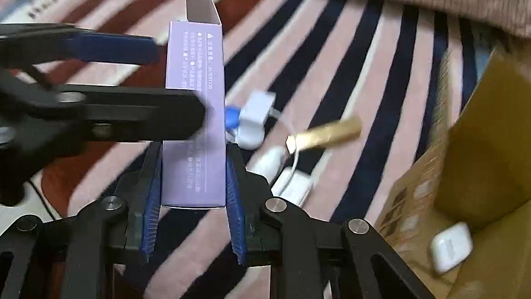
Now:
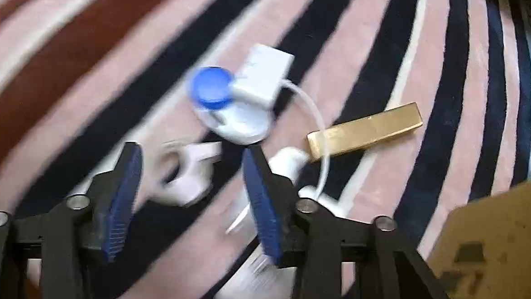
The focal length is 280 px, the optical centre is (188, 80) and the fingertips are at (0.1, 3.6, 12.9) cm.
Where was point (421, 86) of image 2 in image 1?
[366, 105]
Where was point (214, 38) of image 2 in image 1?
[227, 90]
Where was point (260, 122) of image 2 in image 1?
[258, 134]
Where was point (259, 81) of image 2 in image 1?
[256, 111]
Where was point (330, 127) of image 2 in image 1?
[300, 135]
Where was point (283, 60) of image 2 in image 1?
[270, 98]
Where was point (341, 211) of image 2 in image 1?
[310, 185]
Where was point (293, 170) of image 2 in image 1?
[276, 161]
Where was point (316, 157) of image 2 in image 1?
[291, 153]
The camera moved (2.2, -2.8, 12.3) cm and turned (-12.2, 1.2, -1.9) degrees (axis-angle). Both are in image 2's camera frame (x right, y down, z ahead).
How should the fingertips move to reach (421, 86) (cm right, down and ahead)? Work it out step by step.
Match in image 1: (366, 105)
Lens distortion: too large to triangulate
Depth ≈ 16.2 cm
Right of the camera ≈ 18.2 cm
Down from the camera ≈ 0.5 cm
From the fingertips = (right, down, depth) - fingertips = (18.2, 0.5, 16.2) - (0.1, 3.6, 12.9) = (18.1, -3.1, 3.3) cm
If I closed now, would that point be between the fingertips? no
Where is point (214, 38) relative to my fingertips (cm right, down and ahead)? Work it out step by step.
Match in image 1: (227, 90)
Lens distortion: small
Without the rotation = (227, 90) rotated by (12.2, -1.2, 1.9) degrees = (222, 31)
Parallax in x = 222 - 214 = 8 px, too small to triangulate
Depth ≈ 21.1 cm
Right of the camera = (x - centre x) * depth / focal length = (214 - 188) * 21.1 / 280 = 2.0 cm
Down from the camera = (y - centre y) * depth / focal length = (38 - 80) * 21.1 / 280 = -3.2 cm
From the fingertips = (right, down, depth) - fingertips = (2.0, -3.2, 21.1) - (0.1, 3.6, 12.9) = (1.9, -6.8, 8.2) cm
If I closed now, would that point be between the fingertips? no
